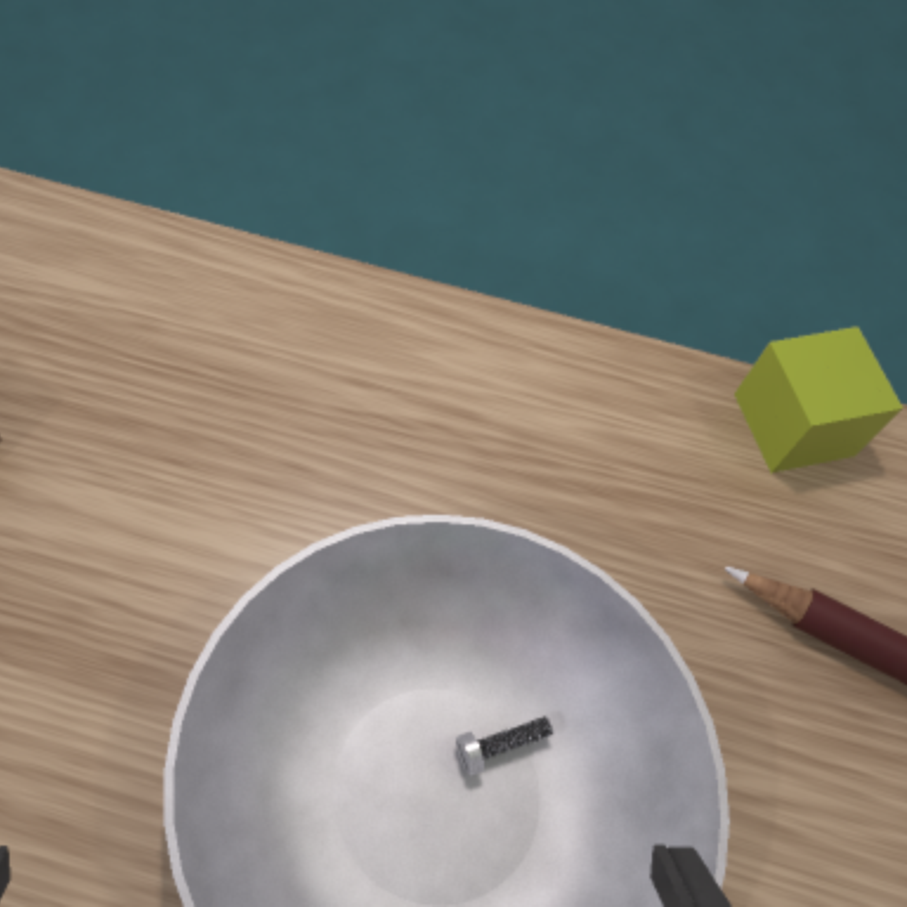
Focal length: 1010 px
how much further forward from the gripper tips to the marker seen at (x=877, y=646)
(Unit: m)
around 0.221m
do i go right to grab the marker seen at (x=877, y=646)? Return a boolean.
true
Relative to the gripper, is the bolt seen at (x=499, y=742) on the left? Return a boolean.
false
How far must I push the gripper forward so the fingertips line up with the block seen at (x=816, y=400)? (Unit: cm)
around 26.8cm
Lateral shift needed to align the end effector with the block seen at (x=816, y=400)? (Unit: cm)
right: 20.1cm
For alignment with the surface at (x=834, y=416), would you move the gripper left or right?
right
